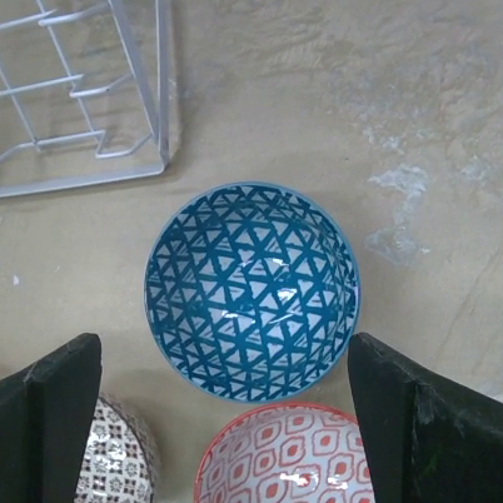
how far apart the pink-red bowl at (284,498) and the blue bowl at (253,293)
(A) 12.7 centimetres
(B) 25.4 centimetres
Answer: (A) 12.7 centimetres
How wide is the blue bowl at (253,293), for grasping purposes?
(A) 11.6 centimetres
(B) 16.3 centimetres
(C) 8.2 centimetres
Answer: (A) 11.6 centimetres
